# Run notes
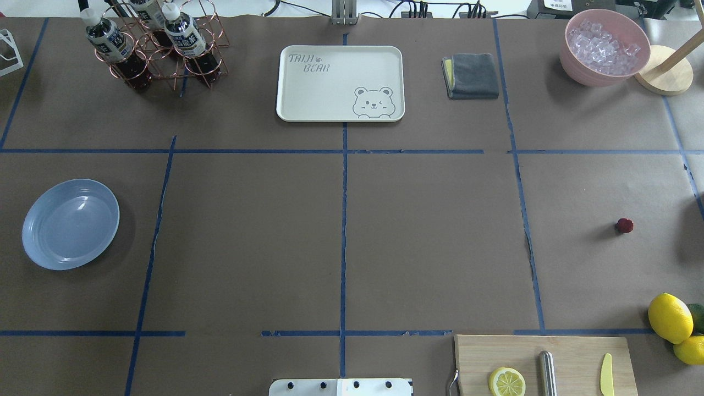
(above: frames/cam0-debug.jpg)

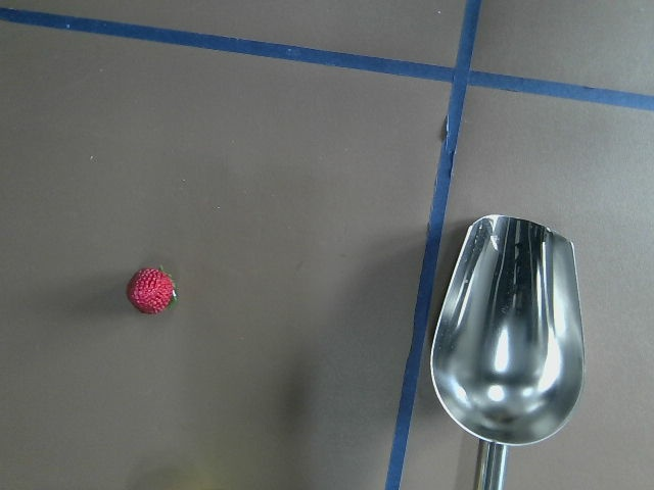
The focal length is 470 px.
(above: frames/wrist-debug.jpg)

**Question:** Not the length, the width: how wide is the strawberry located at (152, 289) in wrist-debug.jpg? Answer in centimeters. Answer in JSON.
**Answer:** {"estimate_cm": 3.2}

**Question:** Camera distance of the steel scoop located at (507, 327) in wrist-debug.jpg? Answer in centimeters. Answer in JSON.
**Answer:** {"estimate_cm": 31.7}

